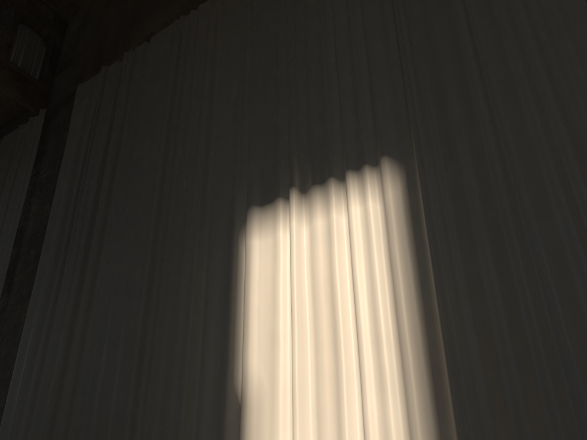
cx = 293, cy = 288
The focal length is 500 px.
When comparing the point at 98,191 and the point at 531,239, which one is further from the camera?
the point at 98,191

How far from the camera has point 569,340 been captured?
347 centimetres

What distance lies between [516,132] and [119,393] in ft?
16.0

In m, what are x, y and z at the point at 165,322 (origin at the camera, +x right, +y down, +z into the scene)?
(-1.46, 0.40, 5.76)

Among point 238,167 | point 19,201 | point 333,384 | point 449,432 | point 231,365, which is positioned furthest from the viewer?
point 19,201

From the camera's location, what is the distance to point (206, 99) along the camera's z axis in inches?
275

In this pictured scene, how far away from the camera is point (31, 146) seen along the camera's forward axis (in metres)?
9.60

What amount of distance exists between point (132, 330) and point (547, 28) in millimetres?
5251

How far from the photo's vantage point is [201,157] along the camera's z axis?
254 inches

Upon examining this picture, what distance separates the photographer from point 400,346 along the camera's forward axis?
409cm

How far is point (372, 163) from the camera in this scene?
4.98m

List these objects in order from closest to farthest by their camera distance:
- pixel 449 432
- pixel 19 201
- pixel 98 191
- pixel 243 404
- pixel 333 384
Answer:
1. pixel 449 432
2. pixel 333 384
3. pixel 243 404
4. pixel 98 191
5. pixel 19 201

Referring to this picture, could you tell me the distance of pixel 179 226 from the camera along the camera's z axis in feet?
20.7

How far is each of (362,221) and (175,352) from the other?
245cm

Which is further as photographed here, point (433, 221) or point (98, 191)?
point (98, 191)

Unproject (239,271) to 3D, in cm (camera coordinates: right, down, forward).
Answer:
(-59, -18, 545)

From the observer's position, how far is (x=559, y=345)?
3.44 m

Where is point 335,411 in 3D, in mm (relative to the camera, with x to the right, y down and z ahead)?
(354, 1039, 4235)

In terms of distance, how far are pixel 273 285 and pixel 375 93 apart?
2240 mm

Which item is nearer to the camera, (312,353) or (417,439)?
(417,439)

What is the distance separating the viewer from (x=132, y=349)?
5.95 meters

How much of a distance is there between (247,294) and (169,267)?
1.39 metres

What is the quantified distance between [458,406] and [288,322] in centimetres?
183
